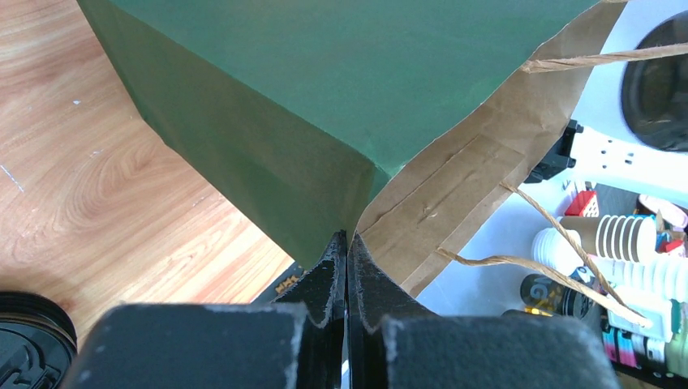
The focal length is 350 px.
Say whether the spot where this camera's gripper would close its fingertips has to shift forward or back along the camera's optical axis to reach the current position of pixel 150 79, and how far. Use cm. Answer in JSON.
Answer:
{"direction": "forward", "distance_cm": 5.6}

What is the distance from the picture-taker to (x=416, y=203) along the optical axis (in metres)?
0.28

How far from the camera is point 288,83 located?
0.418 feet

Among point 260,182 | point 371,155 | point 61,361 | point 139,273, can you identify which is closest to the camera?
point 371,155

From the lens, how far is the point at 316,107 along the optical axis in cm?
12.0

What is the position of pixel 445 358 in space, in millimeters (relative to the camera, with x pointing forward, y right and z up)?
(31, 8, -14)

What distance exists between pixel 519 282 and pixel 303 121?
0.71 meters

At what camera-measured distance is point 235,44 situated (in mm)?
142

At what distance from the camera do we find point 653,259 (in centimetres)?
68.5

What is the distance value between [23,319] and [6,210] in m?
0.09

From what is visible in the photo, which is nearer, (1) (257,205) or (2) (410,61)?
(2) (410,61)

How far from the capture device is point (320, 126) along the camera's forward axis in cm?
11.5

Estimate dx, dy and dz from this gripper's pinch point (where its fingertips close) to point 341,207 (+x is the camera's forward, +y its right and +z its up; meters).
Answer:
(-0.017, -0.002, 0.014)

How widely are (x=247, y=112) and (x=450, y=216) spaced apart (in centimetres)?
18.4

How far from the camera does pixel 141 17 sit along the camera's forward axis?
0.529 feet

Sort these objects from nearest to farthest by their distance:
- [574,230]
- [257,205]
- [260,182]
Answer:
[260,182], [257,205], [574,230]

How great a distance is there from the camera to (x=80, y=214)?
0.28m

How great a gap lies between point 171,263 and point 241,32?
0.810ft

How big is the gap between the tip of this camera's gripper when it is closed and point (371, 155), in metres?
0.05

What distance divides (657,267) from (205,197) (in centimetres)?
84.4

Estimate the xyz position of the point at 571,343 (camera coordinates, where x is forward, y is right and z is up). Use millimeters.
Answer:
(32, 20, -13)

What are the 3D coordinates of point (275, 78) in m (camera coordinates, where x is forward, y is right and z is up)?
(0.130, -0.028, 0.044)

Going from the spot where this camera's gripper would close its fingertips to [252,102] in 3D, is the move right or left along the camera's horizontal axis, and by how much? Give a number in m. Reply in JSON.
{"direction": "left", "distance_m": 0.036}

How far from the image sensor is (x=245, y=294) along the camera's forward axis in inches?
14.33

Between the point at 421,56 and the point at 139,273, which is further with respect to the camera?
the point at 139,273

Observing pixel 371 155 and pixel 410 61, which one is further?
pixel 410 61

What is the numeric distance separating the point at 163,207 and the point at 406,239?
216 millimetres
